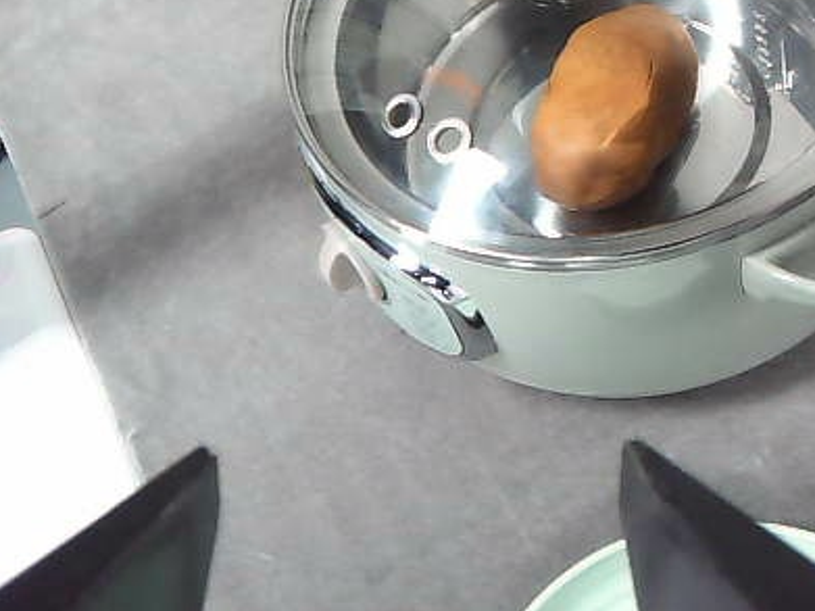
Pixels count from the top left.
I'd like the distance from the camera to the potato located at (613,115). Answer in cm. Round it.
36 centimeters
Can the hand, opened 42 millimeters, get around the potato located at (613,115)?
no
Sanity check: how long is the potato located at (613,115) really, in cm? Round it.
9 centimeters
